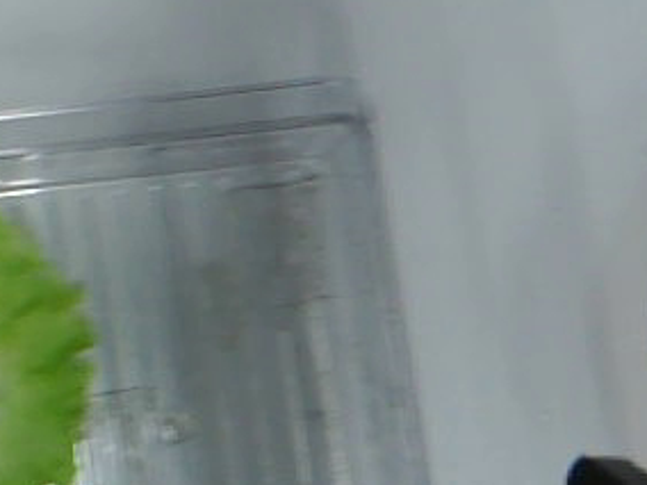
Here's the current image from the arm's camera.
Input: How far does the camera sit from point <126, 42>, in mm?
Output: 344 millimeters from the camera.
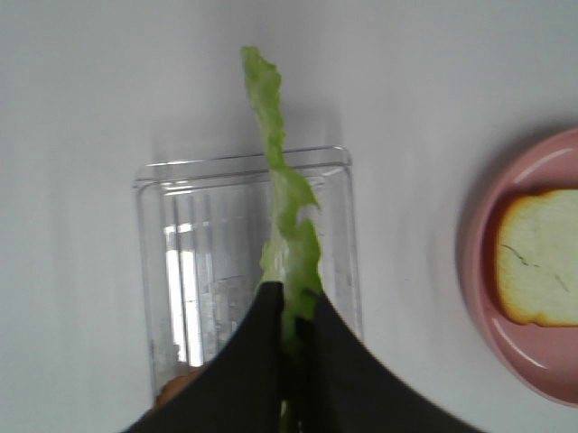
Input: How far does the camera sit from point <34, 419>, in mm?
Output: 305 millimeters from the camera.
